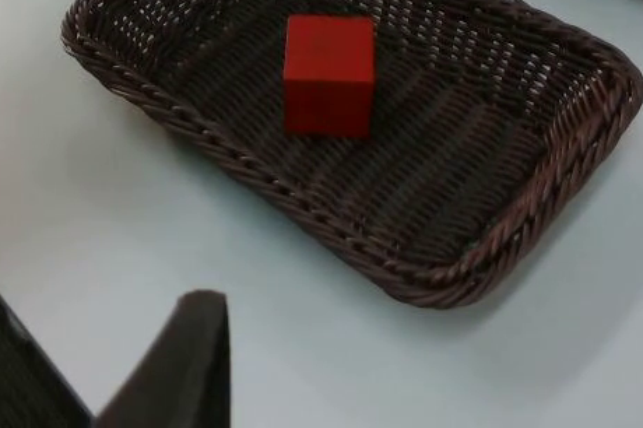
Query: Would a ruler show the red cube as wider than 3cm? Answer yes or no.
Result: yes
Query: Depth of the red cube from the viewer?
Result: ~46.7cm
